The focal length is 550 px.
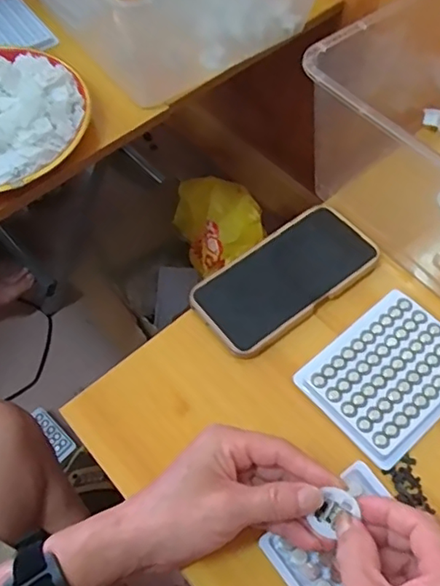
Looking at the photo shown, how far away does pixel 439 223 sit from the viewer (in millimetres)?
523

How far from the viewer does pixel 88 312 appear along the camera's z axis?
101.6cm

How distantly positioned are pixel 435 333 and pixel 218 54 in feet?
1.25

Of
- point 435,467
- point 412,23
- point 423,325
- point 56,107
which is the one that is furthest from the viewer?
point 412,23

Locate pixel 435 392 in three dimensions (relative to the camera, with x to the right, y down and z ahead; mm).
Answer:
(164, 77, 438)

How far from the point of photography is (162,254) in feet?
3.15

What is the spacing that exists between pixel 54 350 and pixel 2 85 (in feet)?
1.90

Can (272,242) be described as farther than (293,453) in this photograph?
Yes

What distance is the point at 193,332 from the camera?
47.0 centimetres

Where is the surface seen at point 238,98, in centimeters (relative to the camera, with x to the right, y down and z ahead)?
(3.0, -32.7, 93.6)

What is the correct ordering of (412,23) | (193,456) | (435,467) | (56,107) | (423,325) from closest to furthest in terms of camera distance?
(193,456) → (435,467) → (423,325) → (56,107) → (412,23)

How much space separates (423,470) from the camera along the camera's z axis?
420mm

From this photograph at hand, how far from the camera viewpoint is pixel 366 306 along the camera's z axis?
48.7 cm

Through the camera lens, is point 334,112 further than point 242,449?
Yes

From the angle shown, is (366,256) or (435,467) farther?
(366,256)

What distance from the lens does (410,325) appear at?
18.33 inches

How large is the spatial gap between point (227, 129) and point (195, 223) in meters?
0.27

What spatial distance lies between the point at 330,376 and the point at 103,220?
1.919ft

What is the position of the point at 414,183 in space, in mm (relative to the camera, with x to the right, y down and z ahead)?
(185, -105, 545)

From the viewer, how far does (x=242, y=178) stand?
1159 mm

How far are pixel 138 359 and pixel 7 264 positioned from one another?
2.172ft

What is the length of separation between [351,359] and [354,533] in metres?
0.15

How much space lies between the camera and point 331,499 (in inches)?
13.90
